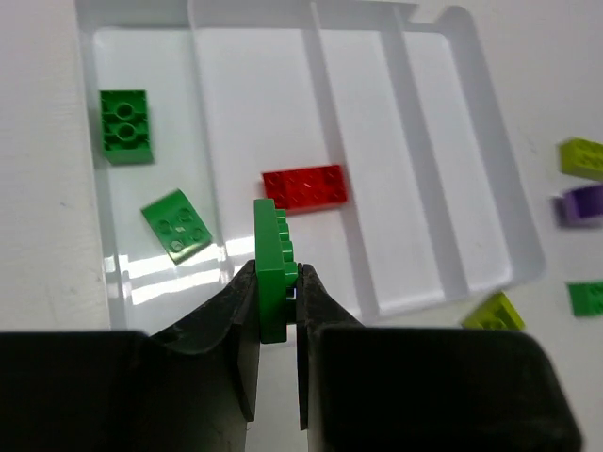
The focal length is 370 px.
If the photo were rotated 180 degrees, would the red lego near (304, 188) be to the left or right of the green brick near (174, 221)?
left
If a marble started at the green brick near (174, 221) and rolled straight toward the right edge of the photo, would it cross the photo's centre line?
yes
